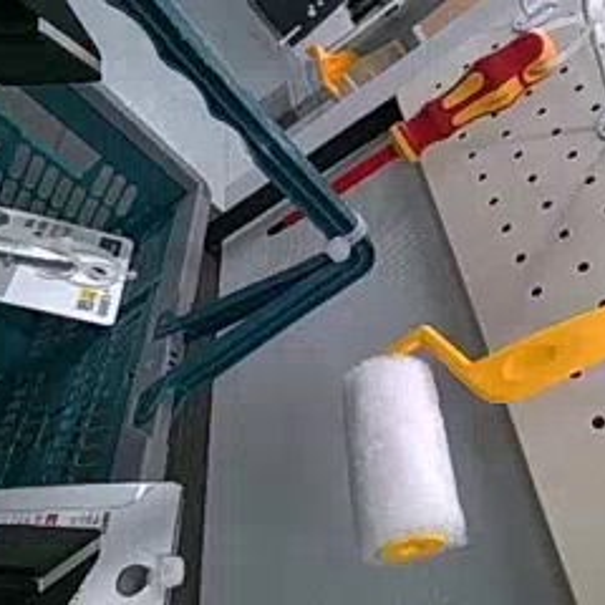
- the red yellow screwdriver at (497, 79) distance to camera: 29.7 centimeters
